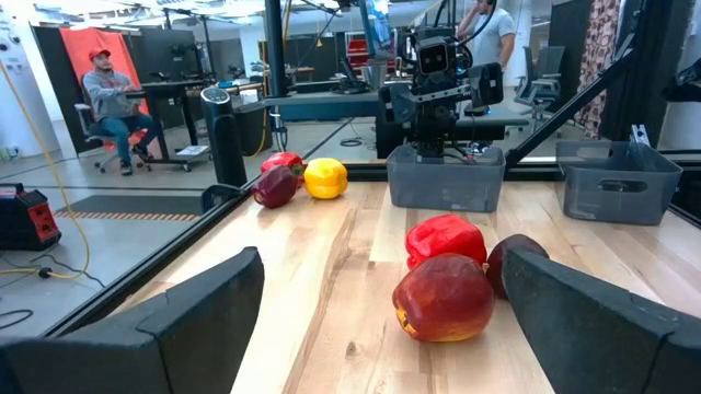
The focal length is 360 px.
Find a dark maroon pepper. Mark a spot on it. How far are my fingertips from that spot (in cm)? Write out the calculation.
Where the fingertips would meet: at (386, 263), depth ≈ 11.0 cm
Dark maroon pepper: at (276, 185), depth ≈ 65.3 cm
Ahead = object depth - fingertip depth = 65.3 - 11.0 = 54.3 cm
Right of the fingertips ≈ -15.2 cm
Down from the fingertips ≈ -4.8 cm
Distance = √(ahead² + right² + down²) = √(54.3² + (-15.2)² + (-4.8)²) = 56.6 cm
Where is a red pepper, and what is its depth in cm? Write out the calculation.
Pixel: (446, 234)
Edges: (405, 243), (482, 238)
Size in pixels = √((482 - 405)² + (243 - 238)²) = 77 px
Physical size ≈ 8.5 cm
Distance from the camera = focal length · physical size / size in pixels = 360 · 8.5 / 77 = 39.7 cm
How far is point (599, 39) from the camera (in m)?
3.647
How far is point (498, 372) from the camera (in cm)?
29.2
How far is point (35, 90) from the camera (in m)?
4.010
